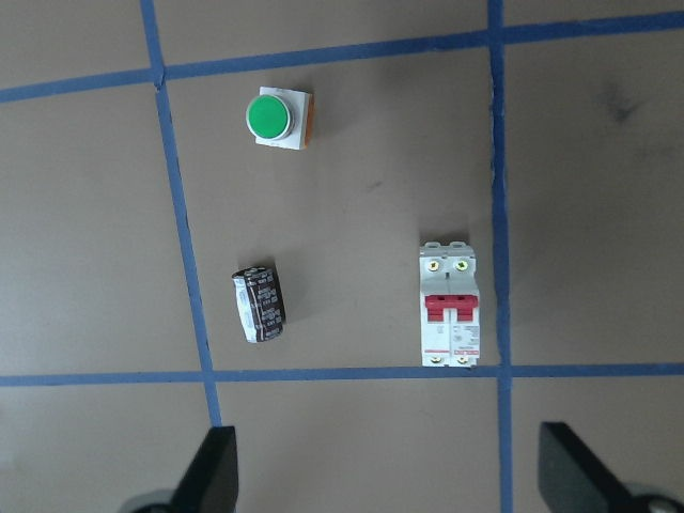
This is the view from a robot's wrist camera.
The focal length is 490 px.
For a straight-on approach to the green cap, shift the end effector 5.8cm left and 13.0cm up.
